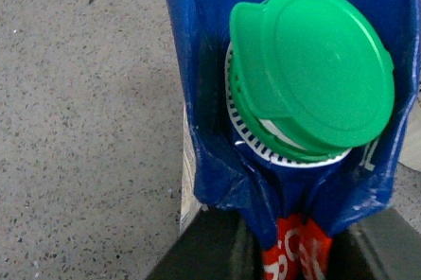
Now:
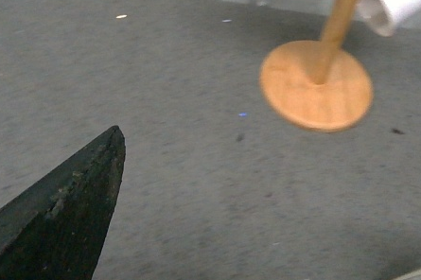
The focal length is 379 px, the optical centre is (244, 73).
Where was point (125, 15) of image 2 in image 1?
out of view
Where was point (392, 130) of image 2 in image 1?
out of view
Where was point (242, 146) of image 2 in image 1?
[96, 8]
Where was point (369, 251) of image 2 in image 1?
hidden
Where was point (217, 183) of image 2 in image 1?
[71, 55]
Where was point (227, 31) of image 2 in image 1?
out of view
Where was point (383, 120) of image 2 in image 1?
out of view
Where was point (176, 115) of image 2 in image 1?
out of view
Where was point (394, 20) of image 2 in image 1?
out of view
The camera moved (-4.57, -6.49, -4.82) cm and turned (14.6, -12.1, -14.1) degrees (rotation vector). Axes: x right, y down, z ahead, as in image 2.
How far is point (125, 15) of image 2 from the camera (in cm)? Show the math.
Match in image 1: out of view, so can't triangulate
Depth ≈ 49.8 cm
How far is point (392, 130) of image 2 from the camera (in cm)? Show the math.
Match in image 1: out of view, so can't triangulate
Depth ≈ 41.5 cm
